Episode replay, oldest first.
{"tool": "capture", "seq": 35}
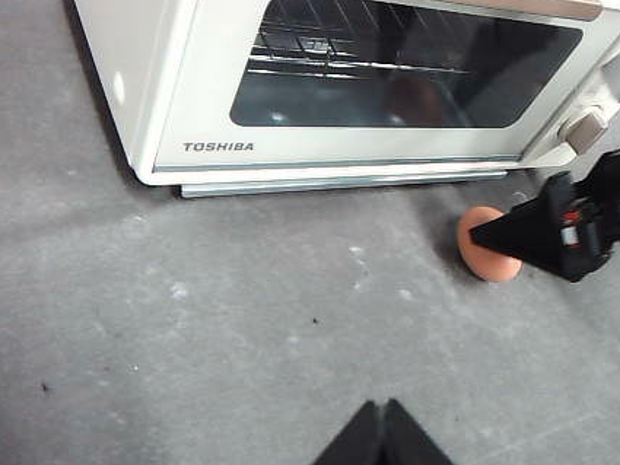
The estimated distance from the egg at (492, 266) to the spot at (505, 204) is 10.4 cm.
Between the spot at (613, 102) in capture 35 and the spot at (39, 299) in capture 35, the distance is 41.8 cm.
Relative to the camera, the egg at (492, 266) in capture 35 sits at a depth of 45.7 cm.
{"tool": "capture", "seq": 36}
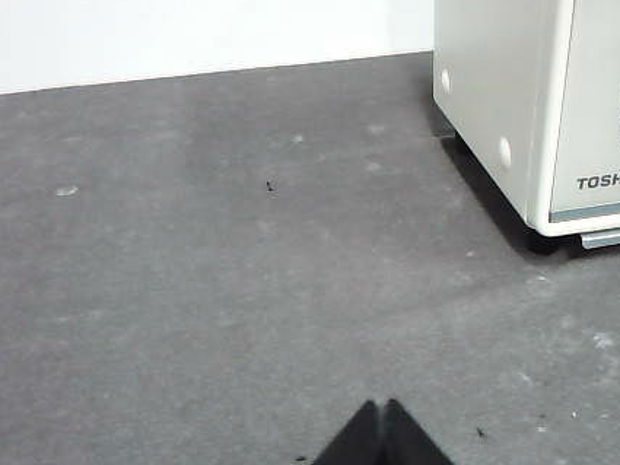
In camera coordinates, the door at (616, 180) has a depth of 33.0 cm.
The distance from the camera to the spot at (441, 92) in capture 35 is 42.5 cm.
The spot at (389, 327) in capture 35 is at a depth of 41.9 cm.
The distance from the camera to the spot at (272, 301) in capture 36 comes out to 36.3 cm.
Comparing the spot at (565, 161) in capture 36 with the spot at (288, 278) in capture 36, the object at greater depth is the spot at (288, 278) in capture 36.
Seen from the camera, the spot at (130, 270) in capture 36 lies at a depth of 40.5 cm.
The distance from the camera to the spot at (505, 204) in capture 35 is 54.3 cm.
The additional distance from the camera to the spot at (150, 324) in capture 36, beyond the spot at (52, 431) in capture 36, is 5.9 cm.
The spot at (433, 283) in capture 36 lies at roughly 36.1 cm from the camera.
